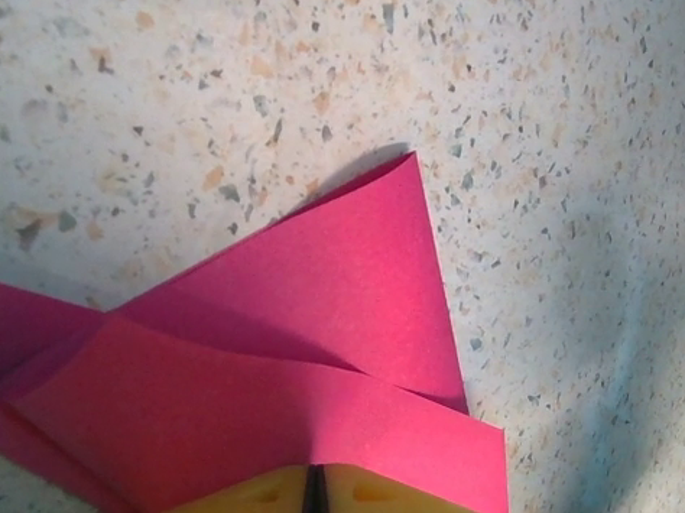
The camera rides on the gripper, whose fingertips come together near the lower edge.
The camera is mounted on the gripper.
What left-right and up-down translation of the end effector aligns it with the creased magenta-pink paper sheet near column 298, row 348, leaving depth alone? Answer in millimetres. Roughly is fine.

left 3, then up 25

What is the distance between the camera and the creased magenta-pink paper sheet? Answer in millimetres. Roughly is fine. Leave out the unit.

86

